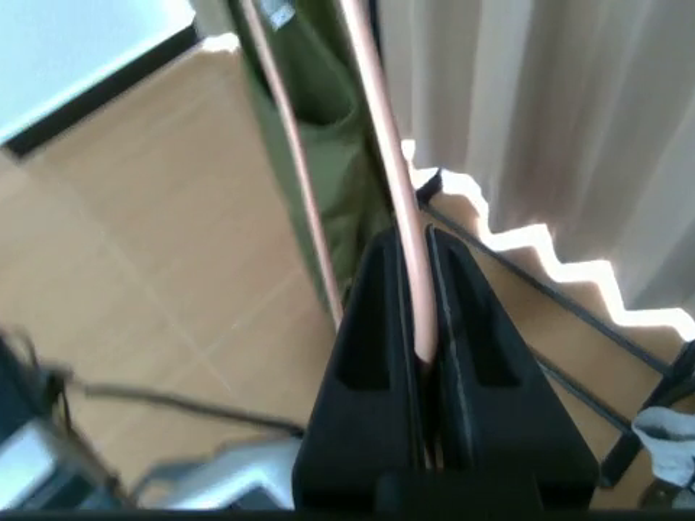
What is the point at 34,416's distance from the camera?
0.446 meters

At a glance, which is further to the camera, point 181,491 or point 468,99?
point 468,99

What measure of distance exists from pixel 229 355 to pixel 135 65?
124.2 centimetres

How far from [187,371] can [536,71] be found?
41.08 inches

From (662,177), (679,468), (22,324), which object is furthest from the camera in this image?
(22,324)

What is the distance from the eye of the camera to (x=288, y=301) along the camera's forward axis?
127.1 centimetres

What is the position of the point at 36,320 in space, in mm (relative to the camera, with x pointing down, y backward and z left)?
(173, -1410, 882)

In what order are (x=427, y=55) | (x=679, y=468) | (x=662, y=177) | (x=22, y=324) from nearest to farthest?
(x=679, y=468), (x=662, y=177), (x=427, y=55), (x=22, y=324)

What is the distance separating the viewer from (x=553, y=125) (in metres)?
0.893

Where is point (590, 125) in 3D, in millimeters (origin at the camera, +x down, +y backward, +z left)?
(-236, -794, -426)

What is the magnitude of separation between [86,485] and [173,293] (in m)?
0.992

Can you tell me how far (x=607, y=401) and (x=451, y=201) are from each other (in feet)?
2.117

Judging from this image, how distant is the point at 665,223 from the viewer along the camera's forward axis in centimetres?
81.0

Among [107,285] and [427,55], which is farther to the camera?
[107,285]

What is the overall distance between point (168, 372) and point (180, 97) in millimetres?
1058

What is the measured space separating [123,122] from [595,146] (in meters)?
1.620

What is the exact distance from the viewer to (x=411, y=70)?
1.065m

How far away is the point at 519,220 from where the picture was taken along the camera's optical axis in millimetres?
1151

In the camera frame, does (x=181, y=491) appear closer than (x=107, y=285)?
Yes

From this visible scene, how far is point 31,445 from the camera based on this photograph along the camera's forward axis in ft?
1.368

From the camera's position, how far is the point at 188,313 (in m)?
1.318

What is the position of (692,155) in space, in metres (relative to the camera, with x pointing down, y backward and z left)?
(-0.165, -0.699, -0.544)

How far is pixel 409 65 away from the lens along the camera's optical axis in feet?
3.523
